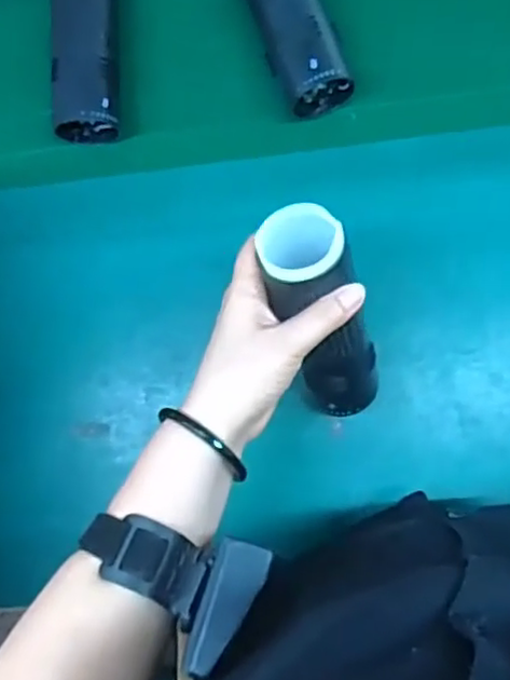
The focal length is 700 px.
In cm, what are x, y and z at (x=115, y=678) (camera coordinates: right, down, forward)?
(-6.7, 16.2, 33.9)

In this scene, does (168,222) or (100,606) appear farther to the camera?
(168,222)

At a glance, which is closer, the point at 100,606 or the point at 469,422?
the point at 100,606

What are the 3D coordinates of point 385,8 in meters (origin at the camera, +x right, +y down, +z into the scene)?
(0.125, -0.319, 0.675)

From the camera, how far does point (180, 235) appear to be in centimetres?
57.3

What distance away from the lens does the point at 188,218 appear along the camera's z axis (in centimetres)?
57.2

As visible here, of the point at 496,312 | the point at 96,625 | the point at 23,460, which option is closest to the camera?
the point at 96,625

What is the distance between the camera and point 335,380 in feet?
1.603

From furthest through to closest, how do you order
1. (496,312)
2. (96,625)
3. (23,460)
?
1. (23,460)
2. (496,312)
3. (96,625)

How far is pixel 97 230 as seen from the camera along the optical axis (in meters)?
0.597

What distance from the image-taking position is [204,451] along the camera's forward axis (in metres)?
0.388

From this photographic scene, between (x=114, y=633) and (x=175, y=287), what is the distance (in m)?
0.295

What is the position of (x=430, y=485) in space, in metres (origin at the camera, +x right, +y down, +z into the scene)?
(0.134, 0.111, 0.537)

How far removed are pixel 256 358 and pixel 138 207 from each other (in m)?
0.246

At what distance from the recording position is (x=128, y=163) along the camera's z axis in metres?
0.635

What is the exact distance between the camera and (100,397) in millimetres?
580

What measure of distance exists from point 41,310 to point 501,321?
0.378m

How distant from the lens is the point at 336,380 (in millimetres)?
489

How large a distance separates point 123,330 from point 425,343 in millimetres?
244

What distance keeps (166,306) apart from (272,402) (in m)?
0.202

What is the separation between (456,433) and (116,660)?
0.307 metres

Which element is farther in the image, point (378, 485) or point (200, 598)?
point (378, 485)

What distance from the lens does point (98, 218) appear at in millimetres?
598
